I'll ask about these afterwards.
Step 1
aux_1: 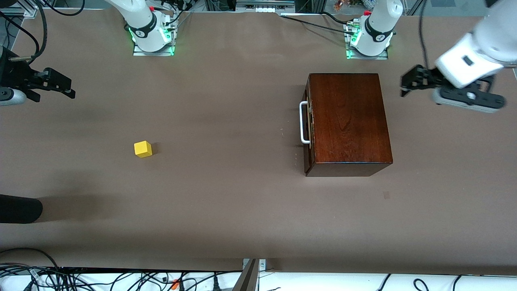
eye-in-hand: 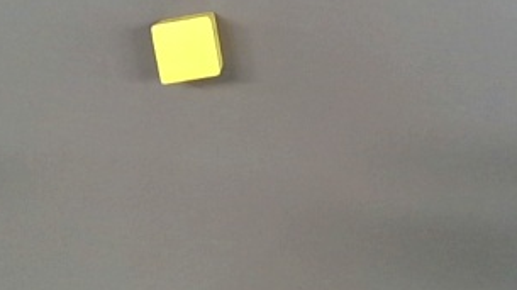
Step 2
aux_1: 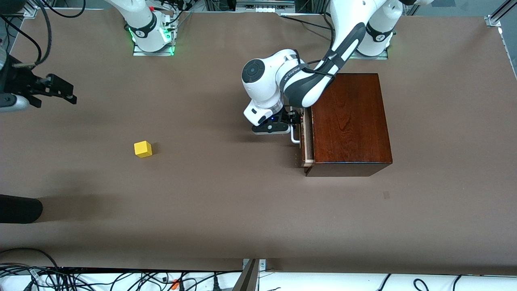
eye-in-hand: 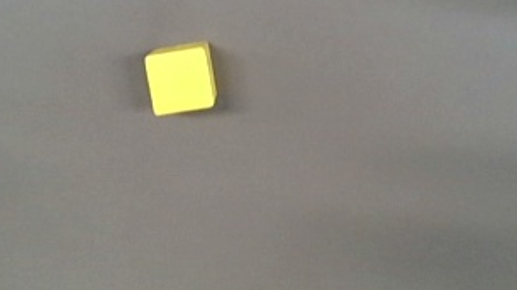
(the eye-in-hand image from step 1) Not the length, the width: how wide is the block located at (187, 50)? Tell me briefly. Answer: Best guess: 5.4 centimeters.
